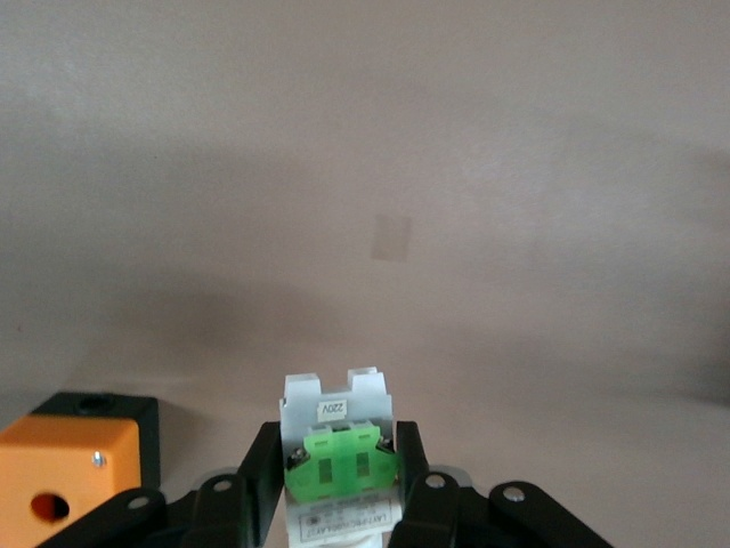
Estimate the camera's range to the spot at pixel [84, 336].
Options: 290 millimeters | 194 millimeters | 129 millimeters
290 millimeters

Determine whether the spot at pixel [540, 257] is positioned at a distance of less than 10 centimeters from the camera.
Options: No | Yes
No

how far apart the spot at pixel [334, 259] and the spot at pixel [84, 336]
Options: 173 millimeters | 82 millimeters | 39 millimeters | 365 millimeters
173 millimeters

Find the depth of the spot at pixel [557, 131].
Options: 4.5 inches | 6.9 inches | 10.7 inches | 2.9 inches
10.7 inches

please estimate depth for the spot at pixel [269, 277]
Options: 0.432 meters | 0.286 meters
0.286 meters

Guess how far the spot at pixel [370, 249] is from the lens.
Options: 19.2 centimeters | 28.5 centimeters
28.5 centimeters

